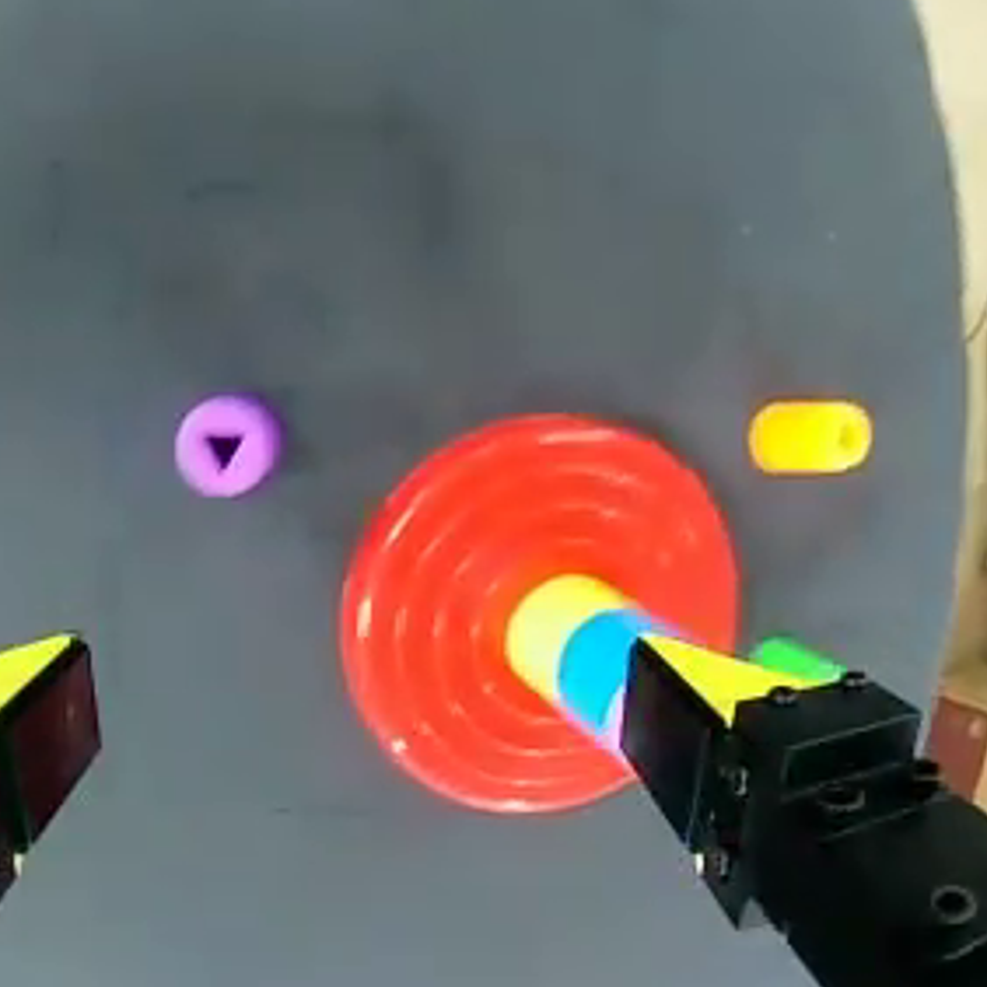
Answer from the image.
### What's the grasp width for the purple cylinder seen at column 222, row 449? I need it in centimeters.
Probably around 3.4 cm.

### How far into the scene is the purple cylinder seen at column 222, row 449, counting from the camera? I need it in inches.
Roughly 9.4 in from the viewpoint.

